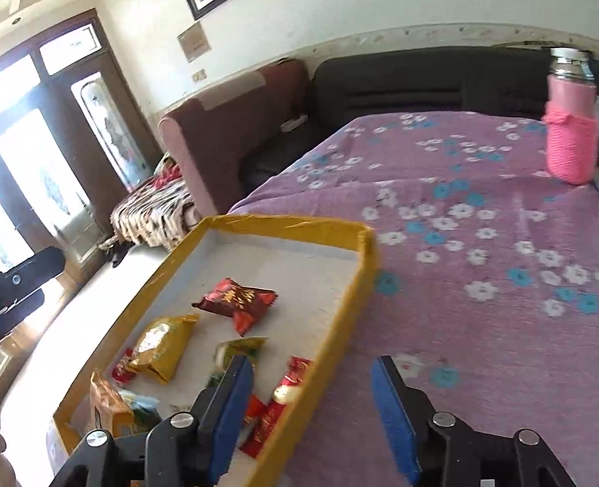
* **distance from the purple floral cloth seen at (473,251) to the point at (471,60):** 131.4 cm
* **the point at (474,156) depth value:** 40.3 cm
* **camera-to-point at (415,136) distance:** 51.6 cm
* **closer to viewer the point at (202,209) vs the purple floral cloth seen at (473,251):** The purple floral cloth seen at (473,251)
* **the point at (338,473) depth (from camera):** 15.0 cm
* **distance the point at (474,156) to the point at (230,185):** 122.2 cm
